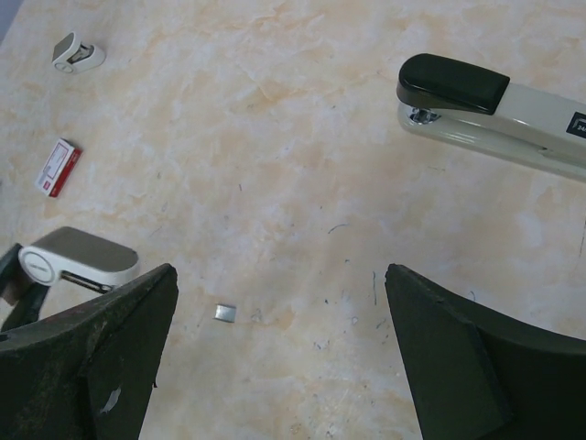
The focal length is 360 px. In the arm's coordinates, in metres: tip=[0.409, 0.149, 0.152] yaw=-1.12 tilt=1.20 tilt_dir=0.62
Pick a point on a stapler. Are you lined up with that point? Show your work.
Stapler: at (459, 103)
Going straight down, the gripper lands at: (357, 298)
Error right in the image: about 0.081 m
Error up in the image: about 0.111 m
Image right, in the arm's axes = (cos(yaw), sin(yaw)) = (cos(-1.12), sin(-1.12)) = (0.436, -0.900)
Image up, in the arm's axes = (-sin(yaw), cos(yaw)) = (0.900, 0.436)
Move = error right * image right + error up * image up = 0.081 * (0.436, -0.900) + 0.111 * (0.900, 0.436) = (0.135, -0.025) m
Target = tip + move = (0.409, 0.149) + (0.135, -0.025) = (0.544, 0.124) m
Distance to move = sqrt(0.135^2 + (-0.025)^2) = 0.137 m
Lined up (within 0.02 m)? 0.137 >= 0.02, so no
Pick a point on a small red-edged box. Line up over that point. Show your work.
Small red-edged box: at (61, 160)
Going straight down, the gripper lands at: (357, 298)
Error right in the image: about -0.356 m
Error up in the image: about 0.174 m
Image right, in the arm's axes = (cos(yaw), sin(yaw)) = (cos(-1.12), sin(-1.12)) = (0.436, -0.900)
Image up, in the arm's axes = (-sin(yaw), cos(yaw)) = (0.900, 0.436)
Move = error right * image right + error up * image up = -0.356 * (0.436, -0.900) + 0.174 * (0.900, 0.436) = (0.001, 0.396) m
Target = tip + move = (0.409, 0.149) + (0.001, 0.396) = (0.410, 0.545) m
Distance to move = sqrt(0.001^2 + 0.396^2) = 0.396 m
Already lined up (within 0.02 m)? 0.396 >= 0.02, so no
